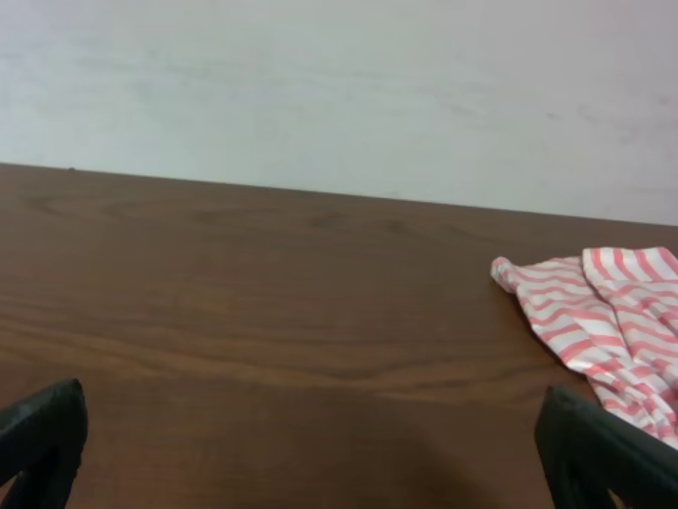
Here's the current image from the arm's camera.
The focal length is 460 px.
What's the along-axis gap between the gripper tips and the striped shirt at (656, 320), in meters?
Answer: 0.27 m
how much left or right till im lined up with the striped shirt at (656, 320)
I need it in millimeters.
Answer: Right by 299 mm
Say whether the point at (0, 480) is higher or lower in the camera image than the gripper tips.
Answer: Lower
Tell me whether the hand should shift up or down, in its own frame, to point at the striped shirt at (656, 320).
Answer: Down
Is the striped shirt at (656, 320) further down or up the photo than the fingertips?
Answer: Up
